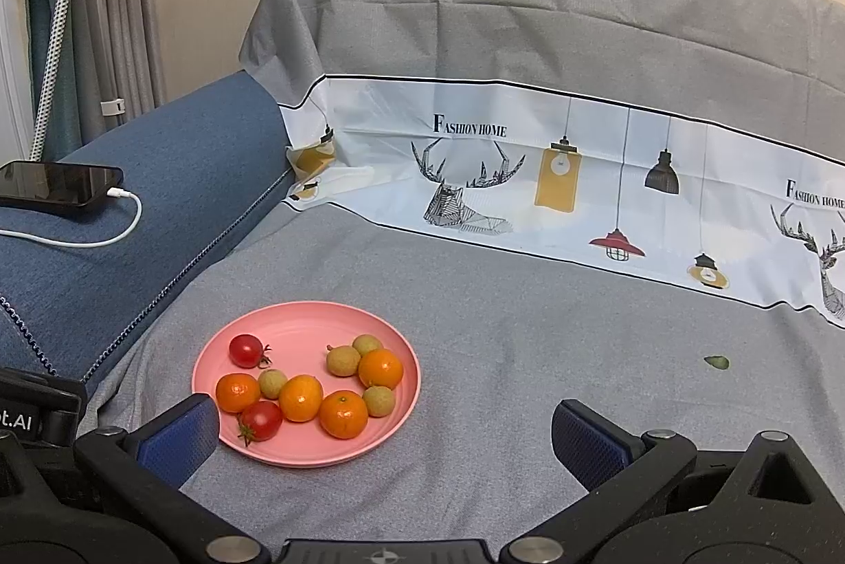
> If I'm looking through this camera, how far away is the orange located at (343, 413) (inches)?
Maybe 15.4 in.
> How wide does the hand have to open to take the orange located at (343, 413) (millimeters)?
Just about 39 mm.
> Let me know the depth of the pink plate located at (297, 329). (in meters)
0.503 m.
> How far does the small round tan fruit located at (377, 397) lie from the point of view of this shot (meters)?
Approximately 0.416 m.
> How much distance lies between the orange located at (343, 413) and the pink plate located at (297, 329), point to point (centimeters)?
Estimated: 13.7 cm.
